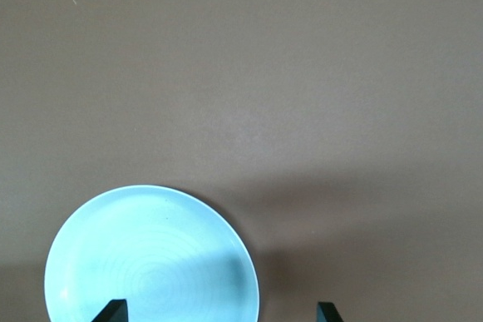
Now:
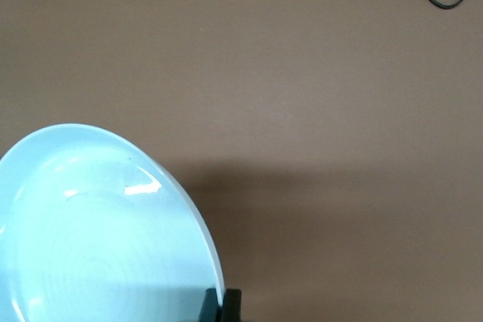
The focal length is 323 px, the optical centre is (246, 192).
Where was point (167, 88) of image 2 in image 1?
[40, 109]
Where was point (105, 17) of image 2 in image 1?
out of view
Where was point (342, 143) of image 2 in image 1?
[342, 150]
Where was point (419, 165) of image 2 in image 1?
out of view
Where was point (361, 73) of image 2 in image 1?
[353, 25]
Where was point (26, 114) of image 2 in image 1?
out of view
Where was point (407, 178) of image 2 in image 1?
[470, 191]
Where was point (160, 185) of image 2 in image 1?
moved
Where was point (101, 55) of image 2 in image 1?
out of view
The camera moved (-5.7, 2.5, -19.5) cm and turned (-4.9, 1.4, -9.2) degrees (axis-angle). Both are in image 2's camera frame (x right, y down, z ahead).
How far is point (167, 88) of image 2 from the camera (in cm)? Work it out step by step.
Match in image 1: (40, 109)
Lens distortion: small
With the camera's turn undone = (40, 109) rotated by (4.9, -1.4, 9.2) degrees = (41, 43)
Parallax in x = 41 - 167 = -126 px
Pixels from centre = 41 - 246 = -205 px
Depth = (focal length × move right - pixels from centre × move ahead) / parallax = (323 × (-5.7) - (-205) × (-19.5)) / (-126) = (-1841.1 - 3997.5) / (-126) = -5838.6 / (-126) = 46.3 cm
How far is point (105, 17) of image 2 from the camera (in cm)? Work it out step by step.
Match in image 1: out of view, so can't triangulate
Depth ≈ 45.0 cm
